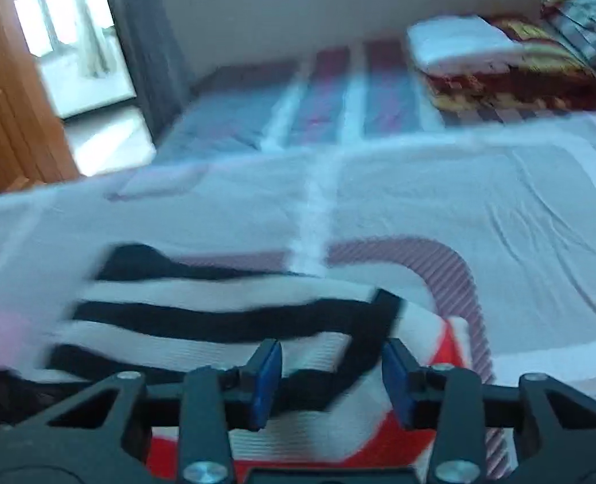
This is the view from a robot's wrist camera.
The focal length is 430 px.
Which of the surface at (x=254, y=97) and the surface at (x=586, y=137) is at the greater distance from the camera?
the surface at (x=254, y=97)
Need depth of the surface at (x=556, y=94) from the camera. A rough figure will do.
0.97 m
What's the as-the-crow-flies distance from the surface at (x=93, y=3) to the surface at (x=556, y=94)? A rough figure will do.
3.72 m
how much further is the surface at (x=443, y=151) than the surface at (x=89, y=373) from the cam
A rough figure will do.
0.17 m
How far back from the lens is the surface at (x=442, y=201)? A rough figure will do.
0.30 m
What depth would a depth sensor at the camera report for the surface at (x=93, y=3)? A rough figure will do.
3.05 m
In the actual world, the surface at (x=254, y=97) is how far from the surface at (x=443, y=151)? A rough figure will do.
1.17 m
